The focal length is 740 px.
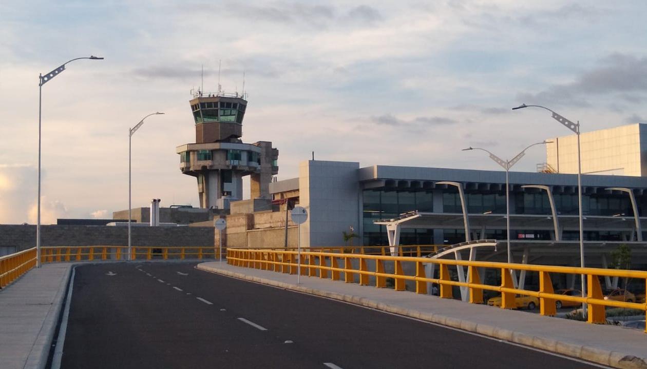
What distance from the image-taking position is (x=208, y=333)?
14.2 m

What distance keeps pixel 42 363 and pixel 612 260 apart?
5981 centimetres

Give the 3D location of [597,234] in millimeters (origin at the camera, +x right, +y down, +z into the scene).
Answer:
(27420, 5062, 74438)

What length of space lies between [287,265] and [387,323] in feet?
63.3

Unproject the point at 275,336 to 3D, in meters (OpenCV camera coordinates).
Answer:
(-0.88, 2.80, 13.62)

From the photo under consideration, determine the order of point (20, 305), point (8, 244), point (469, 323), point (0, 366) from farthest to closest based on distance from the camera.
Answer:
point (8, 244)
point (20, 305)
point (469, 323)
point (0, 366)

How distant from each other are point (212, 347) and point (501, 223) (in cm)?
5491

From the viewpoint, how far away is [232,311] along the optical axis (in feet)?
59.4

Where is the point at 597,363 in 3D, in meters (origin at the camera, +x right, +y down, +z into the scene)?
(4.05, 2.65, 10.98)

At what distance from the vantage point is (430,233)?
69562 mm

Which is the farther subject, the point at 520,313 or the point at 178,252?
the point at 178,252

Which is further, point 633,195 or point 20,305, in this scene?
point 633,195

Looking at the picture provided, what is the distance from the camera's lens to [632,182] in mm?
75750

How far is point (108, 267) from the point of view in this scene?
152 feet

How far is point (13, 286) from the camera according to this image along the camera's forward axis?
1021 inches

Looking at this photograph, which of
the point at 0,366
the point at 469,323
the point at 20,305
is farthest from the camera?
the point at 20,305

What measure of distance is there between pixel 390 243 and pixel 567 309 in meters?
14.5

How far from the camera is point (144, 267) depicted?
46.2m

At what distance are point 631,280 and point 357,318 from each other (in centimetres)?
5767

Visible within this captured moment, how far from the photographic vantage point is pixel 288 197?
75.1m

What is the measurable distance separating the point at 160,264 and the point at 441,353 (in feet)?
137

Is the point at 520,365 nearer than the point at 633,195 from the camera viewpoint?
Yes

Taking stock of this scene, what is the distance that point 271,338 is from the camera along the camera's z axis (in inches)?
528
